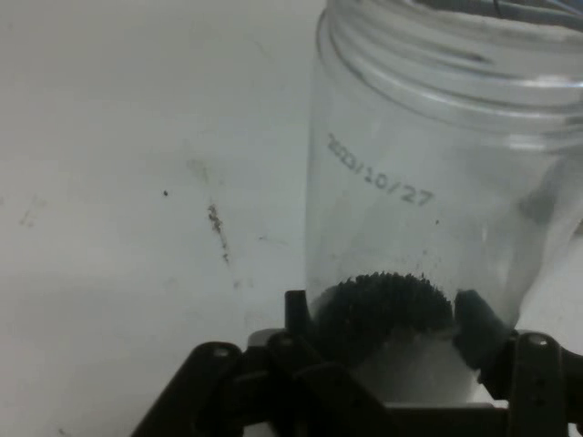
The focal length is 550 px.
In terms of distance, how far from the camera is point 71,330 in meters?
0.238

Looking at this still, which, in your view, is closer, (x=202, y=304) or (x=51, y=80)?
(x=202, y=304)

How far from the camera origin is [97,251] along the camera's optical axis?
0.267m

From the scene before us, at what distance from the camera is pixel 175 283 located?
10.22 inches

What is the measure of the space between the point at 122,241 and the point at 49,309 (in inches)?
1.84

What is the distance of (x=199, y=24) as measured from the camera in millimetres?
424

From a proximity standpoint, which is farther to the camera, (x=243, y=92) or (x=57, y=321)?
(x=243, y=92)

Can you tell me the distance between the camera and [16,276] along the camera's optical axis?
0.253m

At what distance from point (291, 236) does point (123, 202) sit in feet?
0.295

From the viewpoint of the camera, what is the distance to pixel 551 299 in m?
0.277

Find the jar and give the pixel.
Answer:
[428, 165]

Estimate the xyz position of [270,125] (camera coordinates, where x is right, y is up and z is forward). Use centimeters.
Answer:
(-1.3, 5.9, 34.9)

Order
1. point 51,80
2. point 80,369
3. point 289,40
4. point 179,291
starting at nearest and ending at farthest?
1. point 80,369
2. point 179,291
3. point 51,80
4. point 289,40

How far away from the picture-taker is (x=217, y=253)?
0.274 meters

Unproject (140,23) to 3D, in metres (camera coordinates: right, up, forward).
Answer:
(-0.113, 0.146, 0.415)

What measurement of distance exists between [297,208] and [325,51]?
0.155 m

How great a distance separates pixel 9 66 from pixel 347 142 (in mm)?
224

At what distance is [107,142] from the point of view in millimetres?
322
